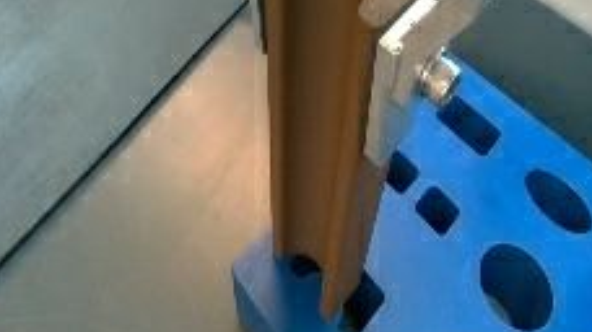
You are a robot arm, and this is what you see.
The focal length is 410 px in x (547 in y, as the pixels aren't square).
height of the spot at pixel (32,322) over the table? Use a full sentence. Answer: The spot at pixel (32,322) is 0.0 cm above the table.
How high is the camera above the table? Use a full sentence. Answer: The lens's height over the table is 26.4 cm.
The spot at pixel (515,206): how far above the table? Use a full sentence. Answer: The spot at pixel (515,206) is 4.9 cm above the table.
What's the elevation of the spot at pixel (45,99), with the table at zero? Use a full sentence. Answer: Relative to the table, the height of the spot at pixel (45,99) is 3.9 cm.
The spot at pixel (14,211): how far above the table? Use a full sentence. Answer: The spot at pixel (14,211) is 1.5 cm above the table.
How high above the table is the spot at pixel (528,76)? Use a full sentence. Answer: Measured up from the table, the spot at pixel (528,76) is at 3.4 cm.
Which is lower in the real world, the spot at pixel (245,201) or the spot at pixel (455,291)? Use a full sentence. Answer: The one that's lower is the spot at pixel (245,201).
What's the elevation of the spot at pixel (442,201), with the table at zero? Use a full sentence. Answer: Measured up from the table, the spot at pixel (442,201) is at 4.4 cm.
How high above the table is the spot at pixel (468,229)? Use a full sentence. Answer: Relative to the table, the height of the spot at pixel (468,229) is 5.0 cm.
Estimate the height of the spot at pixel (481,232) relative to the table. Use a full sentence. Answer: Relative to the table, the height of the spot at pixel (481,232) is 4.9 cm.
